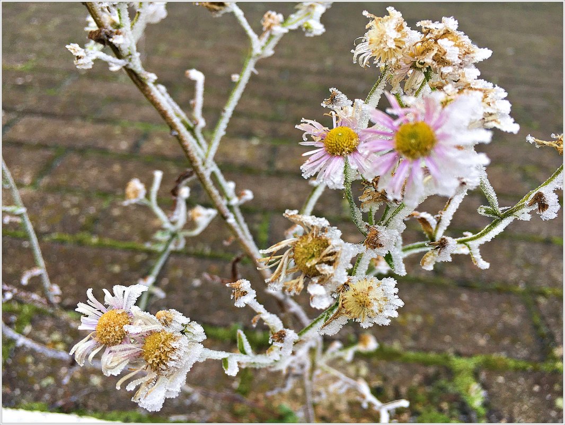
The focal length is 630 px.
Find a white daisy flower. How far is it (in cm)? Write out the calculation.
Pixel: (106, 320)
Opposite edges: (77, 362), (137, 284)
Span in pixels = sqrt((137 - 77)^2 + (362 - 284)^2) = 98 px
Physical span: about 2.5 cm
Distance from the camera = focal length * physical span / span in pixels = 630 * 2.5 / 98 = 16.1 cm
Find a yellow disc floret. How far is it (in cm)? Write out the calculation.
Pixel: (363, 300)
Opposite edges: (343, 308), (383, 291)
Span in pixels = sqrt((383 - 343)^2 + (308 - 291)^2) = 43 px
Physical span: about 1.1 cm
Distance from the camera = focal length * physical span / span in pixels = 630 * 1.1 / 43 = 16.1 cm
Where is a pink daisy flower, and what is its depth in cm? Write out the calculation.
Pixel: (427, 147)
Opposite edges: (370, 170), (487, 130)
Span in pixels = sqrt((487 - 370)^2 + (170 - 130)^2) = 124 px
Physical span: about 2.6 cm
Distance from the camera = focal length * physical span / span in pixels = 630 * 2.6 / 124 = 13.2 cm
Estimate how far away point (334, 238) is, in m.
0.151
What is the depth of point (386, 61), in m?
0.159
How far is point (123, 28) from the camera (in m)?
0.184
